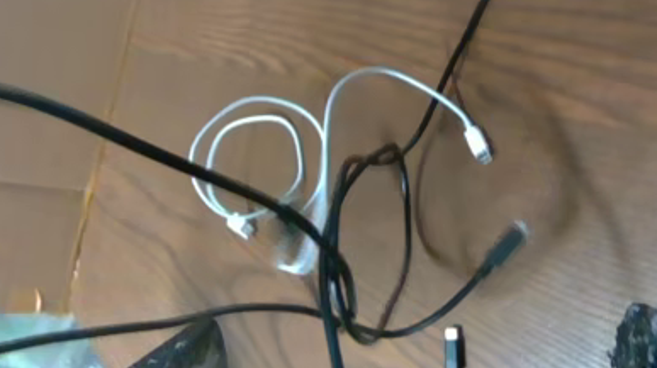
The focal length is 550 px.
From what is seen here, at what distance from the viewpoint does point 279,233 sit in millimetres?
515

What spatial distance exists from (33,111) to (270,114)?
538 mm

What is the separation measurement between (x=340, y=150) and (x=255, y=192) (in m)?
0.12

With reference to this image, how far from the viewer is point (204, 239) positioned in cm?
63.6

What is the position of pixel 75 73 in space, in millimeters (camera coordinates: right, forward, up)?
(-396, 932, 176)

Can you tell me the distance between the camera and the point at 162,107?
2.583 feet

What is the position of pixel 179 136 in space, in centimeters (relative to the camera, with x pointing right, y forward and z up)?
(-18.6, 73.0, 6.1)

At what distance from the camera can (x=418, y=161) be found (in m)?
0.38

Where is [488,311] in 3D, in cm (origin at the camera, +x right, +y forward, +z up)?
(9.6, 32.2, -7.6)

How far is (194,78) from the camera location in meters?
0.72

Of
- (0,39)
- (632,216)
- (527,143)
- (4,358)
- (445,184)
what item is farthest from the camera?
(4,358)

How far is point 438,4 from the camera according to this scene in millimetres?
387

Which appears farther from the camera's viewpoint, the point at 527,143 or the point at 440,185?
the point at 440,185

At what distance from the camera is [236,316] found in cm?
55.7

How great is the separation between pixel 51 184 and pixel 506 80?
84.1cm

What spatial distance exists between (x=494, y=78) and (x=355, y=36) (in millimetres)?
159

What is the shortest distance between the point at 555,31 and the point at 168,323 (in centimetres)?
55.0

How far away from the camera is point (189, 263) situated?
65.6 centimetres

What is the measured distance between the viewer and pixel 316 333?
0.45 meters

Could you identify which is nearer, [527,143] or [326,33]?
[527,143]

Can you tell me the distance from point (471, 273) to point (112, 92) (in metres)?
0.80

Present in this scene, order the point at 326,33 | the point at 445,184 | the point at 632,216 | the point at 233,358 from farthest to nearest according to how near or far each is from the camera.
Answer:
1. the point at 233,358
2. the point at 326,33
3. the point at 445,184
4. the point at 632,216
